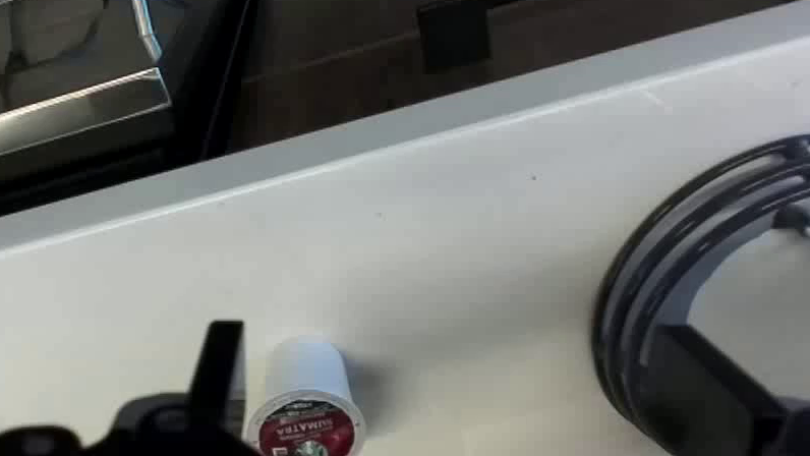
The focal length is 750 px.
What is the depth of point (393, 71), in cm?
41.0
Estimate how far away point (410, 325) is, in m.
0.331
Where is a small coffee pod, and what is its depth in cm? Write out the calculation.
Position in the image: (307, 401)
Opposite edges: (266, 392), (362, 413)
Apparent size = sqrt((362 - 266)^2 + (413 - 392)^2) = 98 px
Real size: about 3.9 cm
Depth = focal length * real size / apparent size = 750 * 3.9 / 98 = 29.8 cm
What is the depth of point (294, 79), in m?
0.439
